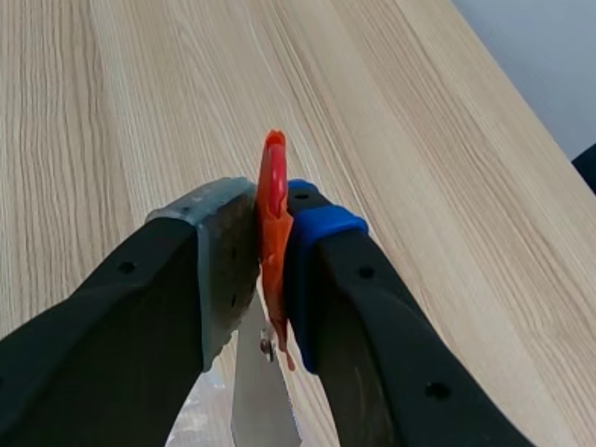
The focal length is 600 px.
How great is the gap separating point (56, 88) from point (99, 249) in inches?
6.41

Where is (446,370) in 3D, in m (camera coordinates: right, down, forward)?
(0.017, 0.017, 0.068)

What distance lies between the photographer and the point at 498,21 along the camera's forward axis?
0.744m

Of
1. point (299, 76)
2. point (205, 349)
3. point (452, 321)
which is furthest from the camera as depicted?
point (299, 76)

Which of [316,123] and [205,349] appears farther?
[316,123]

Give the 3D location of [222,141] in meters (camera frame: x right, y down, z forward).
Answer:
(-0.062, -0.068, 0.487)

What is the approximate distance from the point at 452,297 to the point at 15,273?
0.303m

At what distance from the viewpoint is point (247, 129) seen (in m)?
0.500

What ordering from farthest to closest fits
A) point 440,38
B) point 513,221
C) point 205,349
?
point 440,38, point 513,221, point 205,349

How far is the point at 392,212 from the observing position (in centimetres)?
47.4

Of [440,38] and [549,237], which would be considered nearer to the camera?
[549,237]

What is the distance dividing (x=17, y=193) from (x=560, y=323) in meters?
0.409

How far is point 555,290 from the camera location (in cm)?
45.5

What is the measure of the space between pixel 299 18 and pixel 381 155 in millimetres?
187

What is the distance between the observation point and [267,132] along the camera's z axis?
1.646 feet

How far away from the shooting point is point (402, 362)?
70mm

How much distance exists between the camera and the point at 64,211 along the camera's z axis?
429 millimetres

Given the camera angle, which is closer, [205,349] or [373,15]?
[205,349]

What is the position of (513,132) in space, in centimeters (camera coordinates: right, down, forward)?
(20.4, -8.6, 55.0)

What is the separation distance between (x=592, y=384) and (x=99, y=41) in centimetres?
49.0

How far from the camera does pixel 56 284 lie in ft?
1.305

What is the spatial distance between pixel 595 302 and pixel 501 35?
0.434m

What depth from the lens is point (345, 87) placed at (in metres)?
0.548
